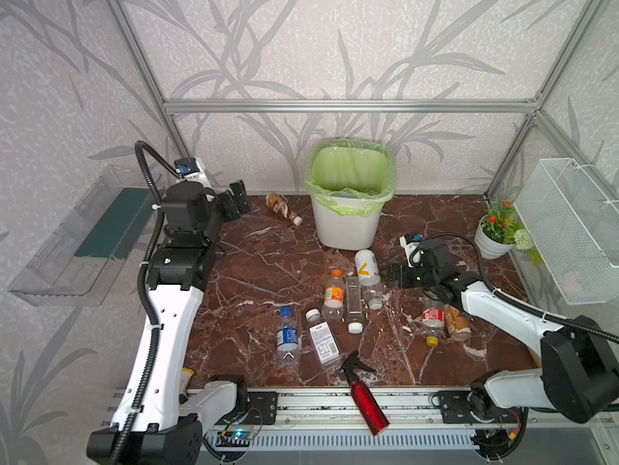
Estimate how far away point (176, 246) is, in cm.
48.4
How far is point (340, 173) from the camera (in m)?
1.056
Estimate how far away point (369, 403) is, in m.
0.730
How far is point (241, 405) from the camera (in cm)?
67.1
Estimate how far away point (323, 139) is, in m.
1.099
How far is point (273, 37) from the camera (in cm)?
84.0
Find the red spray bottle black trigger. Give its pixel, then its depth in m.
(373, 416), 0.717 m
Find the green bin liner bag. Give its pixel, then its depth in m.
(354, 177), 1.063 m
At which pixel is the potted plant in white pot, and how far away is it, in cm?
(500, 230), 94.1 cm
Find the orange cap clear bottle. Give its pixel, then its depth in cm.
(333, 310), 86.1 cm
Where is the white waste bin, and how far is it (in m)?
(335, 229), 0.975 m
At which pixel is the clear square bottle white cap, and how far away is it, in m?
(354, 308), 0.869 m
